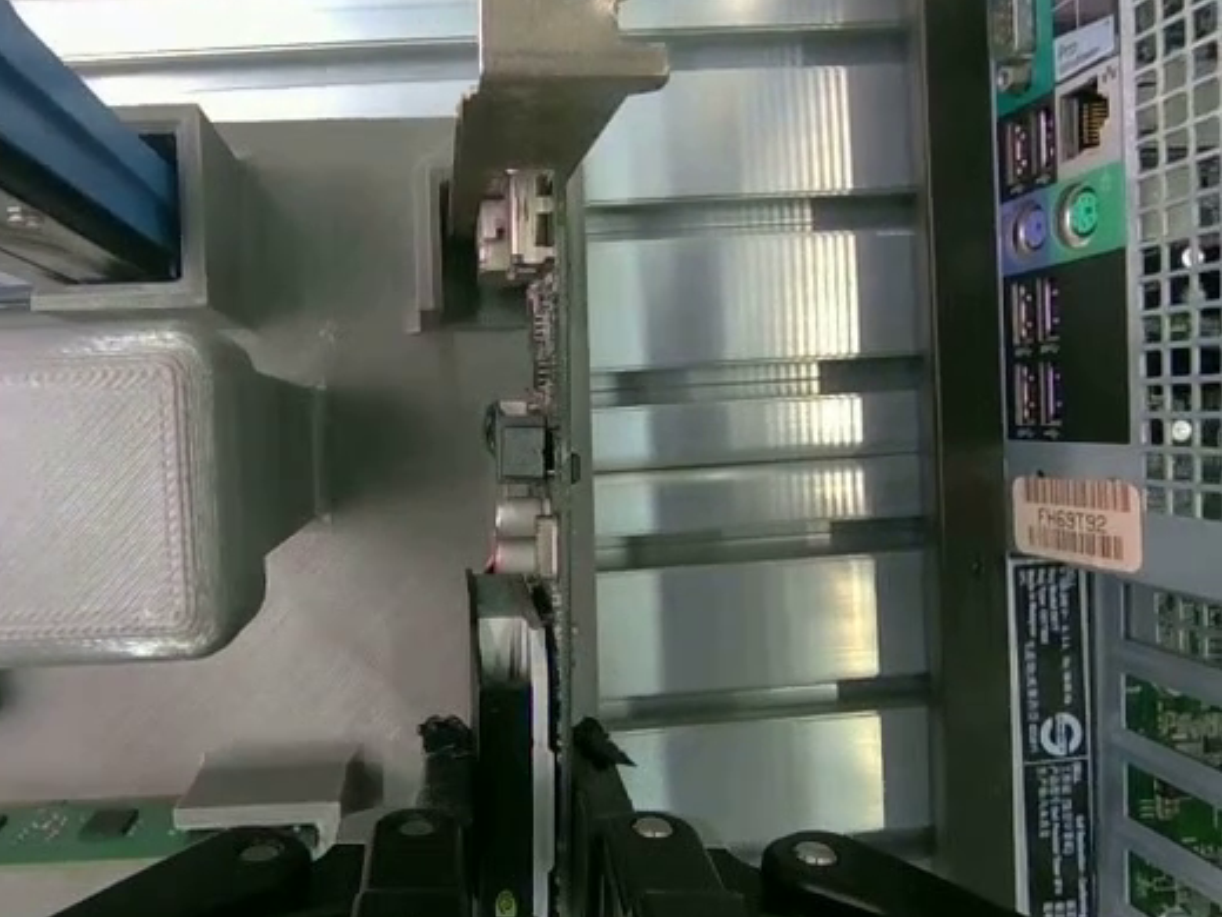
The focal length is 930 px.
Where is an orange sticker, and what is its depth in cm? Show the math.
Position in the image: (1075, 520)
Edges: (1077, 480), (1077, 563)
Size in pixels = 563 - 480 = 83 px
Physical size ≈ 1.7 cm
Distance = focal length * physical size / size in pixels = 930 * 1.7 / 83 = 19.0 cm
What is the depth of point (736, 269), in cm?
22.3
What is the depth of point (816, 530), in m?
0.227
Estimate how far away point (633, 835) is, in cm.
10.8
